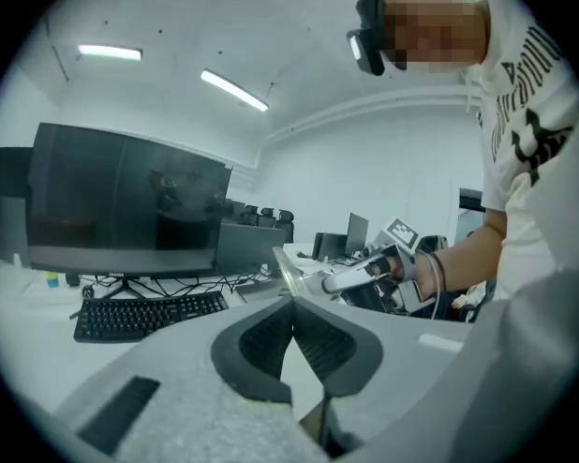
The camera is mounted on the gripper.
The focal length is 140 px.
Comparing the spot at pixel x=310, y=224 with the spot at pixel x=365, y=151, the nearer to the camera is the spot at pixel x=365, y=151.
The estimated distance from the spot at pixel x=310, y=224 to the spot at pixel x=373, y=126 is 1.97 m.
Of the spot at pixel x=298, y=231 and the spot at pixel x=373, y=126, the more remote from the camera is the spot at pixel x=298, y=231.
The distance from the camera to the spot at pixel x=307, y=238 minus the distance to the spot at pixel x=238, y=300 comes out to 2.08 m.
